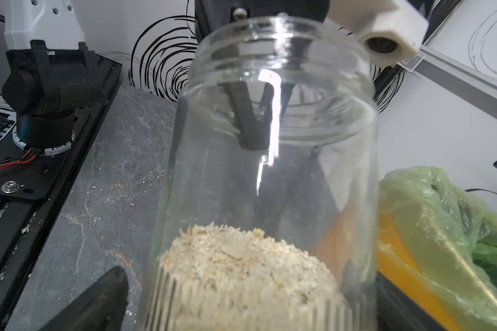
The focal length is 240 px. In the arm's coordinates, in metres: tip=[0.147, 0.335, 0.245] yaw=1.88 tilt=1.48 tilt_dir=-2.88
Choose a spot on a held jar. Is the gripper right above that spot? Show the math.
Held jar: pixel (270, 152)
Going straight down, the gripper lands at: (244, 276)
Gap right in the image ≈ -0.021 m (measured parallel to the ground, though from here the point appears right of the landing spot)
Gap up in the image ≈ -0.001 m
Image right, in the arm's axes = (cos(yaw), sin(yaw)) = (cos(1.88), sin(1.88)) = (-0.304, 0.953)
Image up, in the arm's axes = (-sin(yaw), cos(yaw)) = (-0.953, -0.304)
Move = gap right * image right + gap up * image up = -0.021 * (-0.304, 0.953) + (-0.001) * (-0.953, -0.304) = (0.007, -0.020) m
Target = tip + move = (0.147, 0.335) + (0.007, -0.020) = (0.154, 0.315) m
Length of the move = sqrt(0.007^2 + (-0.020)^2) = 0.021 m
Lined up (within 0.02 m)? 0.021 >= 0.02, so no
